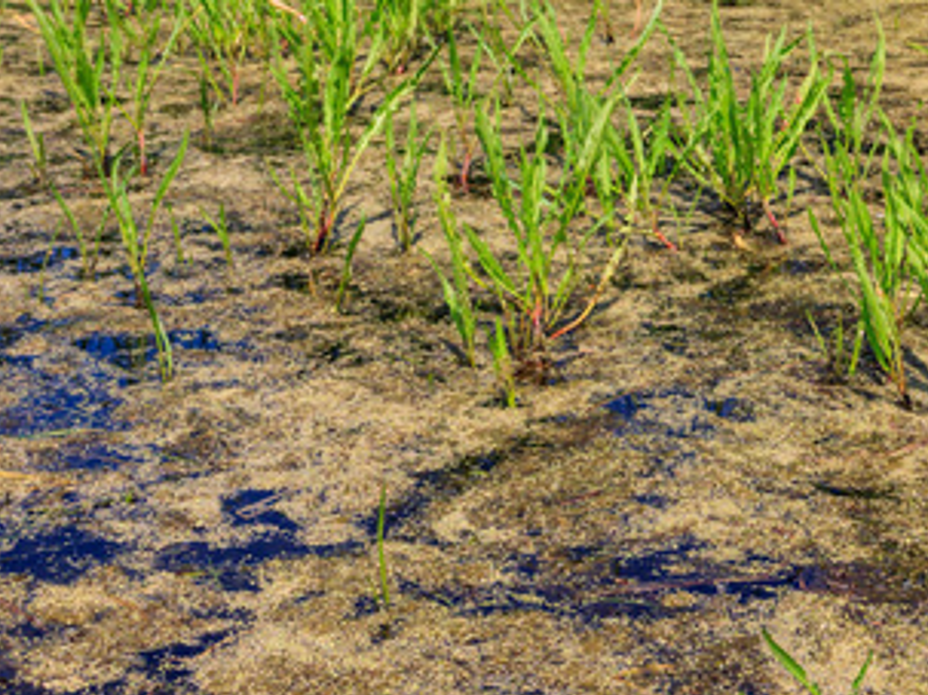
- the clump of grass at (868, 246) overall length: 0.4 meters.
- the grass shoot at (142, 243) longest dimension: 0.3 meters.
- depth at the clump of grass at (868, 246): 2.5 meters.
